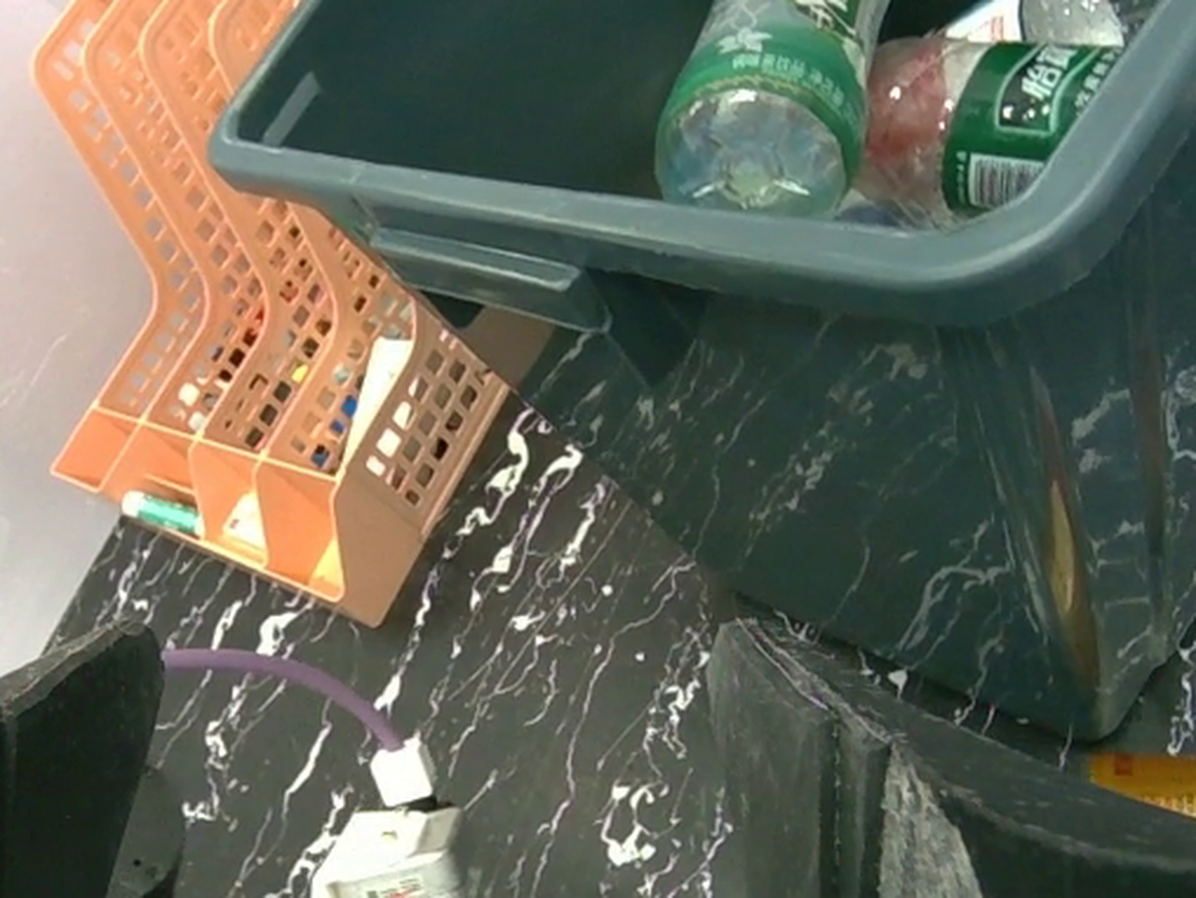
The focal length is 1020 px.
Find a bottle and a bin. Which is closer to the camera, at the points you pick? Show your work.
Bottle: pixel (767, 106), depth ~ 30.8 cm
Bin: pixel (945, 429), depth ~ 22.4 cm
Depths: 22.4 < 30.8
Closer: bin
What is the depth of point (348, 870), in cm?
32.5
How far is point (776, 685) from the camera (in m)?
0.119
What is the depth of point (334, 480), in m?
0.619
